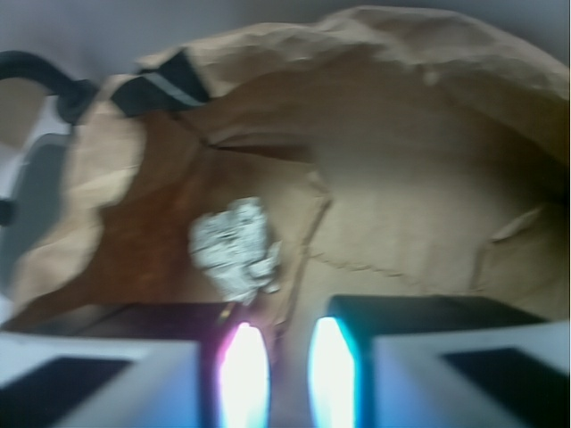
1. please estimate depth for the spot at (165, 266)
Roughly 204mm.
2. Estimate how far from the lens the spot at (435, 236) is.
Roughly 173mm.
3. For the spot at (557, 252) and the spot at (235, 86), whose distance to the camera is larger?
The spot at (557, 252).
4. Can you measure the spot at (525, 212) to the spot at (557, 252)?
Roughly 28mm.
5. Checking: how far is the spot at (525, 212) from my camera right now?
Roughly 160mm.
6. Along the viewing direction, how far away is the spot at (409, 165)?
Roughly 184mm.
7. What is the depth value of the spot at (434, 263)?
Roughly 171mm.
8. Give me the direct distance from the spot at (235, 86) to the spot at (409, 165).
Roughly 124mm.
